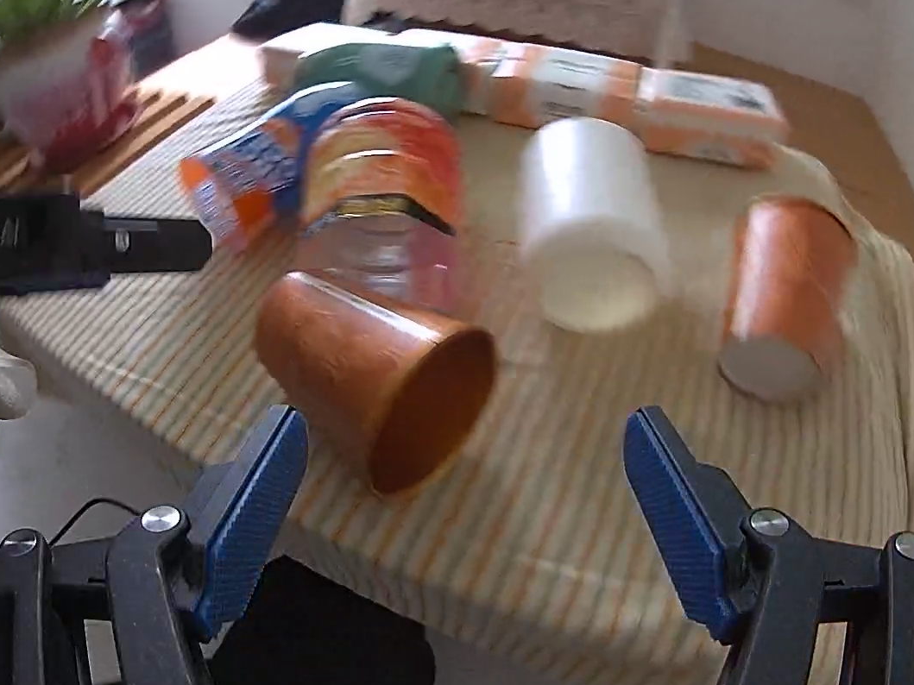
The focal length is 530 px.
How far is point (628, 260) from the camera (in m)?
0.226
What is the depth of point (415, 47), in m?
0.357
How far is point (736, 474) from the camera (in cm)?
20.1
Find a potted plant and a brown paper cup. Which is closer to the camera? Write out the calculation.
Potted plant: at (51, 46), depth ≈ 34.6 cm
Brown paper cup: at (386, 380), depth ≈ 16.4 cm
Comparison: 16.4 < 34.6
Answer: brown paper cup
